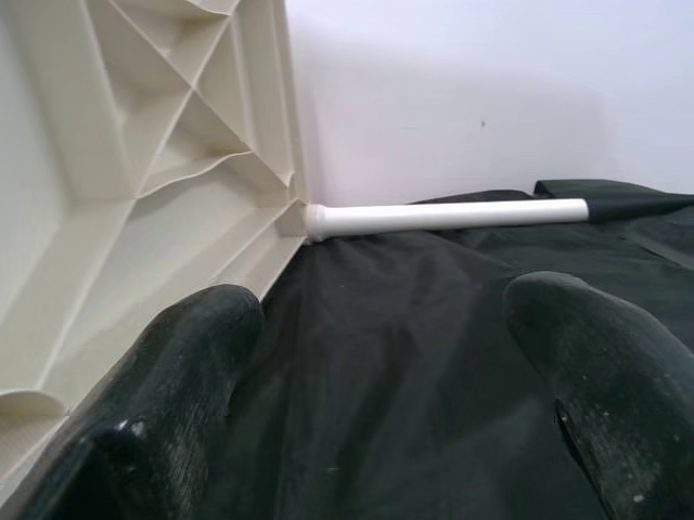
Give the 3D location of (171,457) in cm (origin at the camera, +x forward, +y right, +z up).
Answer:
(6.1, -2.5, -2.9)

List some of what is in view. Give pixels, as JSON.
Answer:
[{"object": "underside", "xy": [131, 163]}]

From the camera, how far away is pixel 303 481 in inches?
8.21

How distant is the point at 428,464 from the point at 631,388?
0.166 meters

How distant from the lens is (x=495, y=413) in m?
0.236

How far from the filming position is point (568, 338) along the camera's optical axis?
79 mm

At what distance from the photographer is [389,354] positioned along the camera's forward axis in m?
0.302

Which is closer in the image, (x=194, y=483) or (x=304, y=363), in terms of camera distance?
(x=194, y=483)

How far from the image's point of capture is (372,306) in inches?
14.60

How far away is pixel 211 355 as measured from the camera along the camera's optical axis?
0.075 m

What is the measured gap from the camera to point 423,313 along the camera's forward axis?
1.151ft

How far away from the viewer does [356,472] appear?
20.9 centimetres

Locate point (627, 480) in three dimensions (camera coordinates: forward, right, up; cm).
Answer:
(6.5, 4.1, -3.4)

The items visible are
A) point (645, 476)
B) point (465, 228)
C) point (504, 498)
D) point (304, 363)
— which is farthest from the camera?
point (465, 228)

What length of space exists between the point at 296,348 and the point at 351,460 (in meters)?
0.121

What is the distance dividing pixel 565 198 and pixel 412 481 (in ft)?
1.422

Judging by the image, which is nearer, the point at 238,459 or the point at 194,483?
the point at 194,483
